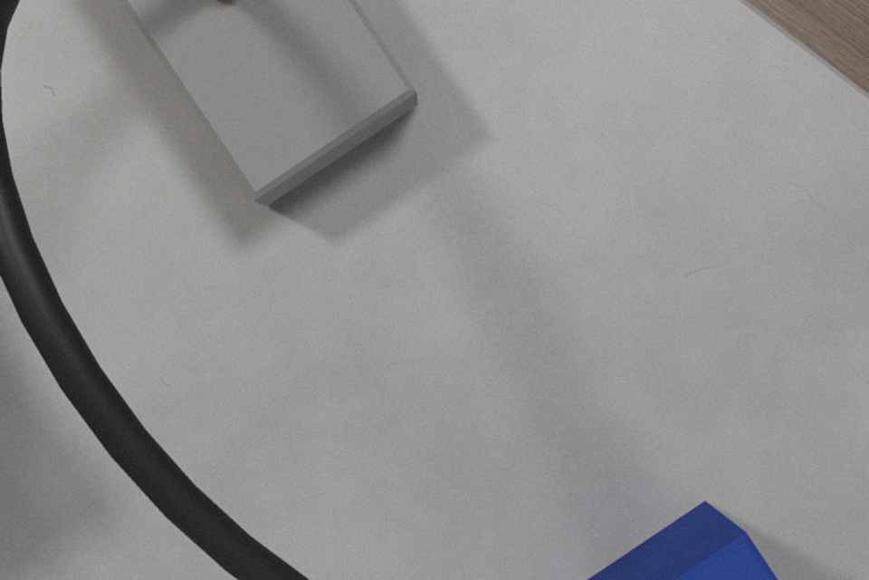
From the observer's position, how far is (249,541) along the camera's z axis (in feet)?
1.25

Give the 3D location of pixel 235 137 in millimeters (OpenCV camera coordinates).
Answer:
(-63, -48, 533)

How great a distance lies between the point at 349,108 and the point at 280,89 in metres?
0.02

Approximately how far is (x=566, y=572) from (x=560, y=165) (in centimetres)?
13.8

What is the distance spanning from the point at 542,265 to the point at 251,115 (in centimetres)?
11.3

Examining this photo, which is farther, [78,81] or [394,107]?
[78,81]

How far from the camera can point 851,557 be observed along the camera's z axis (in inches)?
22.54

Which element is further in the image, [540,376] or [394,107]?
[540,376]

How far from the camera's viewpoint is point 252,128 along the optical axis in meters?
0.53

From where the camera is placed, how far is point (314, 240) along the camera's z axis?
0.57 m

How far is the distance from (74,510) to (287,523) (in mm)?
73

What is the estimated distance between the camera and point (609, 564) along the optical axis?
57.2 centimetres

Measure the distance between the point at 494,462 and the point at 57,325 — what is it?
24.2cm

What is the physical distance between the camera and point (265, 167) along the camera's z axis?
1.749ft

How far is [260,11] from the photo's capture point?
533mm

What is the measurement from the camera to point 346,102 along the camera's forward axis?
20.98 inches

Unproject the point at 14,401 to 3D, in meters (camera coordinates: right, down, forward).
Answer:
(-0.143, 0.038, 0.573)

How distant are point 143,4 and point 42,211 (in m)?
0.09

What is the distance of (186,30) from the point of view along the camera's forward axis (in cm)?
53.3

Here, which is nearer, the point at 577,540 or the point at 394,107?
the point at 394,107

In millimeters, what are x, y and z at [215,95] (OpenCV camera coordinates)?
(-69, -62, 533)
